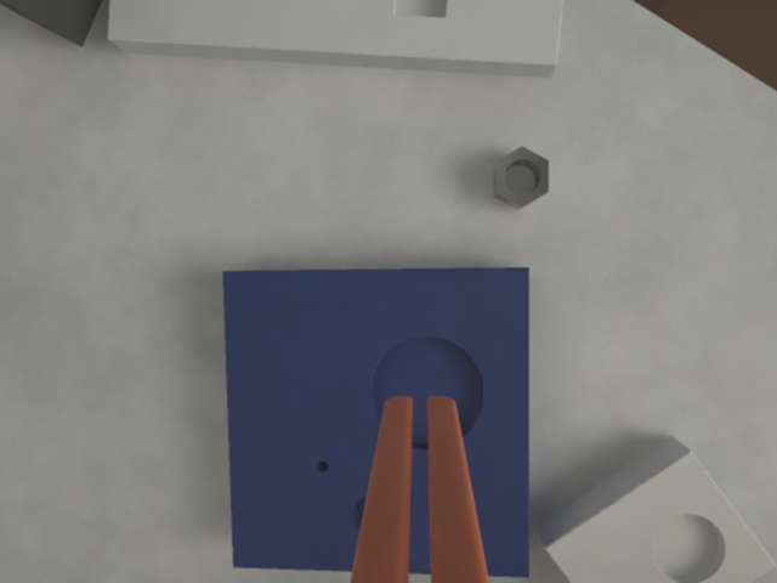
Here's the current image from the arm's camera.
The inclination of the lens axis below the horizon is 81 deg.
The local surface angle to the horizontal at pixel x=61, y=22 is 90 deg.
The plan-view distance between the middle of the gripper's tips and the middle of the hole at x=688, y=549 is 116 millimeters.
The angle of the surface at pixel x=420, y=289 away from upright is 90 deg.
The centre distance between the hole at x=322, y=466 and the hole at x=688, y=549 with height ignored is 136 millimeters.
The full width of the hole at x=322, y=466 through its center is 4 millimeters.
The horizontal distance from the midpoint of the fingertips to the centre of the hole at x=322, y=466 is 59 millimeters.
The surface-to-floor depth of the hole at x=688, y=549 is 4 millimeters.
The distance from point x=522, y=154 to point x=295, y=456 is 139 millimeters.
